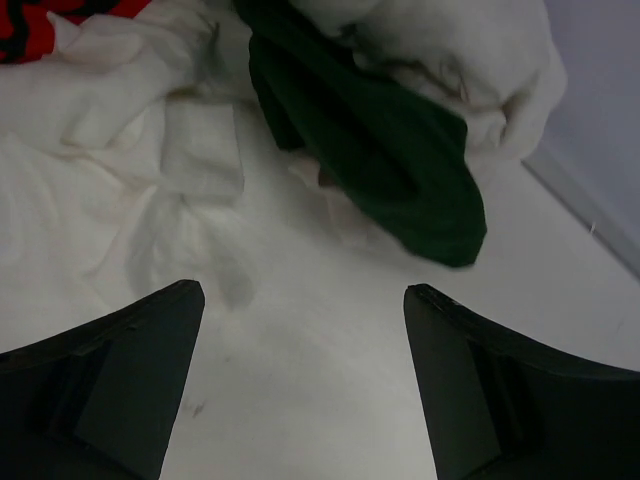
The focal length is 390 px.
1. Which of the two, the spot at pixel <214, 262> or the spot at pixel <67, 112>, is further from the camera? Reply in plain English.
The spot at pixel <214, 262> is the farther one.
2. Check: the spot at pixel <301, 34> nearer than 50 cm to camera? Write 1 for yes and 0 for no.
1
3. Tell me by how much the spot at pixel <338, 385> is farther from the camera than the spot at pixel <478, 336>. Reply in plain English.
Roughly 18.5 cm.
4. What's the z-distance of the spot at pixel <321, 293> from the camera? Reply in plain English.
27.1 cm from the camera.
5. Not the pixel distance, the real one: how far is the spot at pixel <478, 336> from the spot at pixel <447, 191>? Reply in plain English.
About 12.5 cm, straight-line.
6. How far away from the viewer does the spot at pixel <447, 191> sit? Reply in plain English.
That's 20.2 cm.
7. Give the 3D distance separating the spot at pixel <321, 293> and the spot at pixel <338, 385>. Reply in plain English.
About 6.7 cm apart.
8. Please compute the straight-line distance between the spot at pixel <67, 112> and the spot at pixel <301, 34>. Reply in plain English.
11.7 cm or so.
